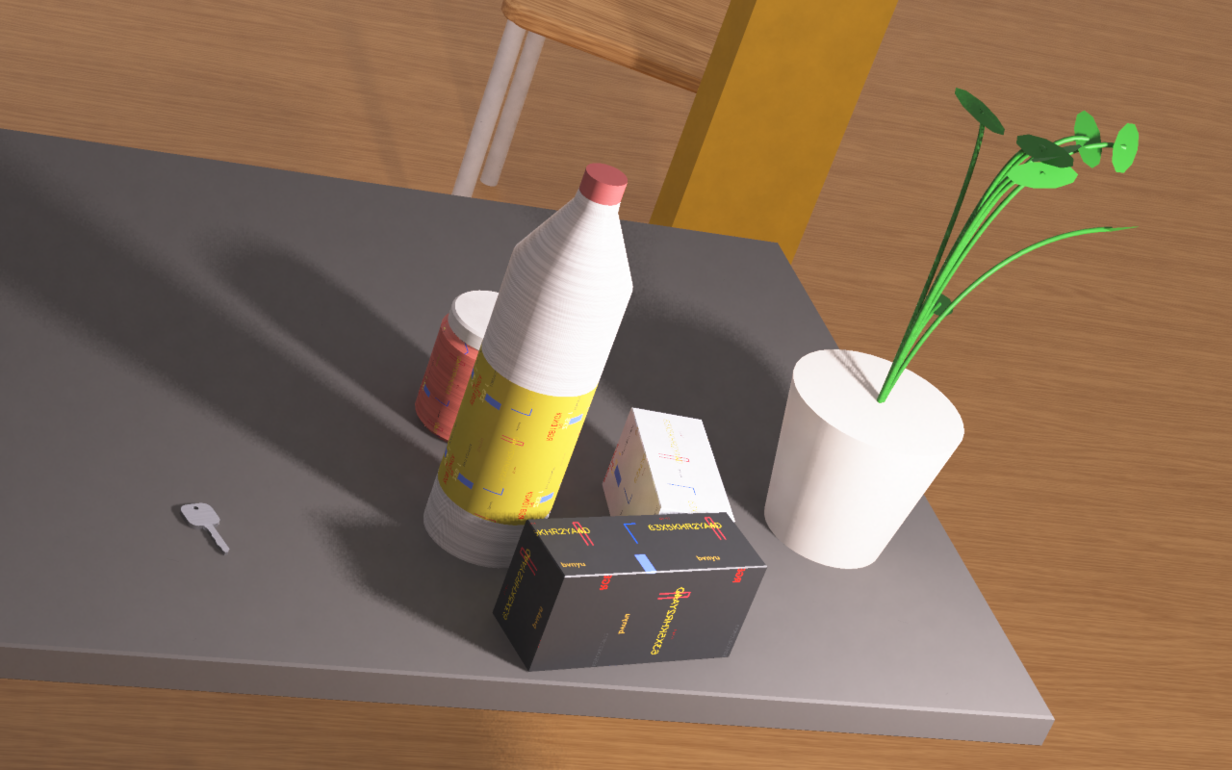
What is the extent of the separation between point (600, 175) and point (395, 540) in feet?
1.044

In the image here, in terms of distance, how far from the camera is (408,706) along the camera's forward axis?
283.6cm

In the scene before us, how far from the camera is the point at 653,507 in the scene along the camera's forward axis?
6.105ft

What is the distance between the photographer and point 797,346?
228.1 cm

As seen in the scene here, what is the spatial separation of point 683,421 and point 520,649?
273mm

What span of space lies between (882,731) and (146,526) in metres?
0.559

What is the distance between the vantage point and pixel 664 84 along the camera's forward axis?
450.1 cm

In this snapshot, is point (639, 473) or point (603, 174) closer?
point (603, 174)

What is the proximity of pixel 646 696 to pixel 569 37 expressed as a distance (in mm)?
1758

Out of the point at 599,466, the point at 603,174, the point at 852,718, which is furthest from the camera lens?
the point at 599,466

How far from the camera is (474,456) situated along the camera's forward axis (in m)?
1.807

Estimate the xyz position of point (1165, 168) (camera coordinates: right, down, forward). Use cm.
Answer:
(106.9, -42.1, 491.6)

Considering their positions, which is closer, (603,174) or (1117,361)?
(603,174)

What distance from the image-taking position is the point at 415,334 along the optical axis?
2089 millimetres

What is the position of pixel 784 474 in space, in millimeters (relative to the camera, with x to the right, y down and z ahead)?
(132, 70, 1978)

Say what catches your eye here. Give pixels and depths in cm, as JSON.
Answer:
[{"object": "box", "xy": [628, 590], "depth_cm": 175.3}, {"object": "key", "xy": [204, 522], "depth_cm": 177.9}]

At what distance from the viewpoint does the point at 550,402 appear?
5.820 ft

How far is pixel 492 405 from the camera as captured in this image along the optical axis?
5.855 feet
